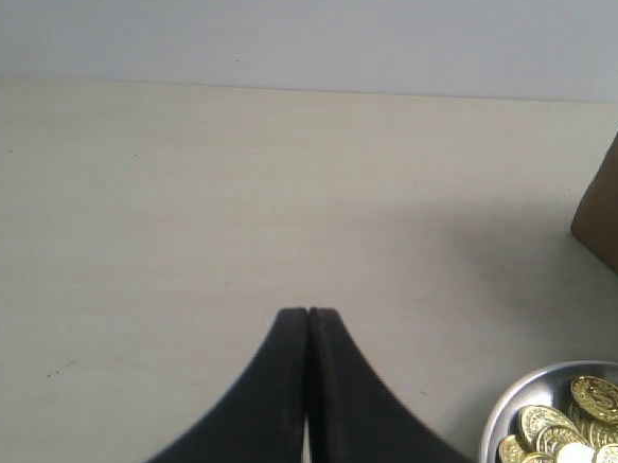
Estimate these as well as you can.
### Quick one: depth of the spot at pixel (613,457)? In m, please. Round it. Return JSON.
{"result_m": 0.28}

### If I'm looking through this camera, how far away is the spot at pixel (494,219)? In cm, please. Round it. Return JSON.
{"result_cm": 47}

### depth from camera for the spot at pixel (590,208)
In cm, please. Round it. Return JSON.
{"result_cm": 43}

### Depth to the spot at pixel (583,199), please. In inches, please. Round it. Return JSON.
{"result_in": 17}

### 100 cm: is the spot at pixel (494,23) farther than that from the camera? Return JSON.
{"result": false}

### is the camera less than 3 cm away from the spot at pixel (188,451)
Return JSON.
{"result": false}

